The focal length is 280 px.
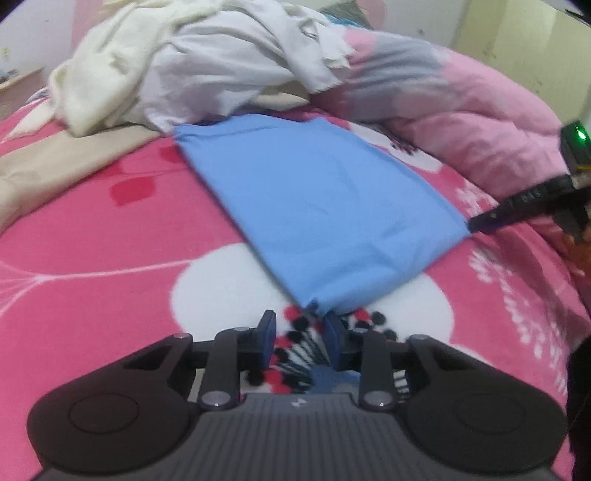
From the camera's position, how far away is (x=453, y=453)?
0.037 metres

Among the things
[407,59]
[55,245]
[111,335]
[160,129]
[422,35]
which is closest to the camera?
[111,335]

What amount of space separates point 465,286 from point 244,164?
23.8cm

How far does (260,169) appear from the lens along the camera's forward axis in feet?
0.844

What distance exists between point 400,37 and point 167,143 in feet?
1.464

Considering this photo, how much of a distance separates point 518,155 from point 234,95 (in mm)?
443

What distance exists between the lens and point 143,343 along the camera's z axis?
13.3cm

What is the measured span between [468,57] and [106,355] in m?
0.658

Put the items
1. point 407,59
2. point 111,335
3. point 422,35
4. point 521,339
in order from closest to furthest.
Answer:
point 111,335, point 521,339, point 407,59, point 422,35

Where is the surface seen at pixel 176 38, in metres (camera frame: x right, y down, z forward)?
(-0.167, -0.303, 0.280)

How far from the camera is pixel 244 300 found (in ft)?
0.560

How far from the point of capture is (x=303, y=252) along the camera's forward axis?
19.5 cm

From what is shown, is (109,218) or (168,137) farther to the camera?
(168,137)

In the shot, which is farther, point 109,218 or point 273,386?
point 109,218

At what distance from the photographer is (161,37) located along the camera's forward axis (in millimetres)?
270

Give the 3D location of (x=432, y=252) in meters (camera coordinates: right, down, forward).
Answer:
(0.120, 0.000, 0.223)

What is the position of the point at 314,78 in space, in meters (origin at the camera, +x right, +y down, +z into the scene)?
(0.029, -0.267, 0.369)

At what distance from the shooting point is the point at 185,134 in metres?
0.287

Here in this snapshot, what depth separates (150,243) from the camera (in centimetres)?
18.6

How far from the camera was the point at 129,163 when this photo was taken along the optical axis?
0.255 m

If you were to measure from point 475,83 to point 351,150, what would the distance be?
296 mm

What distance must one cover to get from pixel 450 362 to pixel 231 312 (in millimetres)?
125

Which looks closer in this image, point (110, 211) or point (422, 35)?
point (110, 211)
